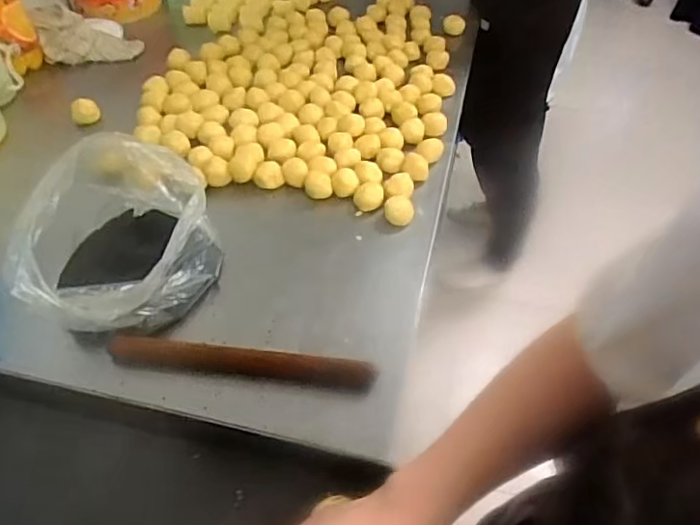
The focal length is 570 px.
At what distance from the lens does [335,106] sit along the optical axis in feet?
3.078

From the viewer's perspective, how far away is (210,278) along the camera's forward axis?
70.4 centimetres

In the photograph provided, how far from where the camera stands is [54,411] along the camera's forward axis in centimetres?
55.6

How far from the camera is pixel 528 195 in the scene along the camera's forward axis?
1.740 metres

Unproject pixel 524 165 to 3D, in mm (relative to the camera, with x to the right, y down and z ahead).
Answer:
(508, -282, 1622)

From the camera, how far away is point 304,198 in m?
0.822

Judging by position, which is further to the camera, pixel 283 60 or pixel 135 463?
pixel 283 60

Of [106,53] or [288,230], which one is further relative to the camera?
[106,53]

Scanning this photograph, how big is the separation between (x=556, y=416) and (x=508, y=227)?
1.496 m

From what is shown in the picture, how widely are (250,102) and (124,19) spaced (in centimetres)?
41.8

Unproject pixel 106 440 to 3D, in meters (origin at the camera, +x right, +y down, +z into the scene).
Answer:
(-0.226, 0.166, 0.550)

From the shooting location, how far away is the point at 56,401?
55.7cm

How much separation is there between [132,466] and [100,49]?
0.822 meters

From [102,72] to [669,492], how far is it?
1115 mm

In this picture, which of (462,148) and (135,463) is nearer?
(135,463)

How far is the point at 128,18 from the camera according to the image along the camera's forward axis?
3.838ft

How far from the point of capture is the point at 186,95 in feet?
3.161

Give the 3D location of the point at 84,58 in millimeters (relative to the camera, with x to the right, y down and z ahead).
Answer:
(-475, -367, 1059)

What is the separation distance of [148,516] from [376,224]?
444 mm

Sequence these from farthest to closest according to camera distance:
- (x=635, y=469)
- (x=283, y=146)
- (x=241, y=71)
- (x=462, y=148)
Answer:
1. (x=462, y=148)
2. (x=241, y=71)
3. (x=283, y=146)
4. (x=635, y=469)

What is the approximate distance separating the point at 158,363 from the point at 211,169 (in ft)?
1.014

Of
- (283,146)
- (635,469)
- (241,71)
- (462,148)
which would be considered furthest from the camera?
(462,148)

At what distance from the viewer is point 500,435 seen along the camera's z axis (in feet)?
1.301
